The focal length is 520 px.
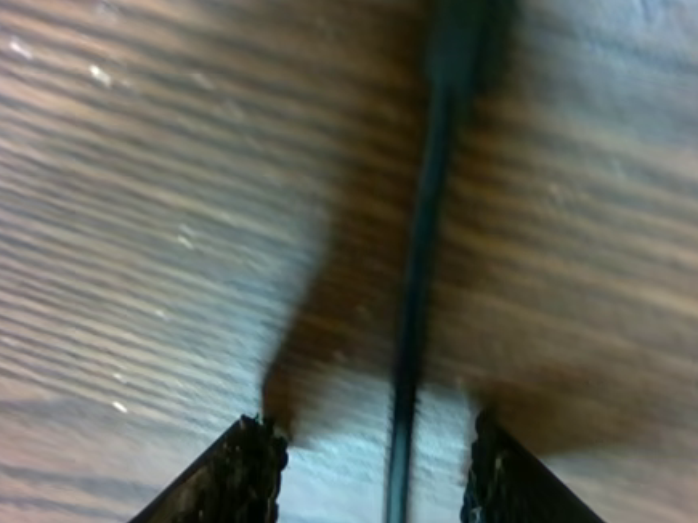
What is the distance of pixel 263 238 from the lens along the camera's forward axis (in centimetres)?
8.9

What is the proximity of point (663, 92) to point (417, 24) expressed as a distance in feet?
0.117

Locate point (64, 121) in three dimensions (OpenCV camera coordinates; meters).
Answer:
(-0.047, -0.023, 0.089)

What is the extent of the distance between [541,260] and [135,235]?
2.73 inches

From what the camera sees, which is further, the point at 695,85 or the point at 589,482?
the point at 589,482

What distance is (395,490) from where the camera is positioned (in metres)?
0.103

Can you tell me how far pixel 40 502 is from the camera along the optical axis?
0.124 metres

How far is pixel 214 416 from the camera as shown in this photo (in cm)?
10.5

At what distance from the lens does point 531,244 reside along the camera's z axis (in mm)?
81

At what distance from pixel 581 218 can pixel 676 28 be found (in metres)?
0.028

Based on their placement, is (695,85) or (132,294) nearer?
(695,85)

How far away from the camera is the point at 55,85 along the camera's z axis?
0.087m

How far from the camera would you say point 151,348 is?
0.102 metres

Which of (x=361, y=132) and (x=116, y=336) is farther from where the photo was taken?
(x=116, y=336)

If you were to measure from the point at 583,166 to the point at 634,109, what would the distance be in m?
0.010

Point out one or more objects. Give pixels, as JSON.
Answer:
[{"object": "cable", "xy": [424, 244]}]

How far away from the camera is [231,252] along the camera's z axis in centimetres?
9.1

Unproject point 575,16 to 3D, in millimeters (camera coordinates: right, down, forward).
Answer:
(31, -33, 69)
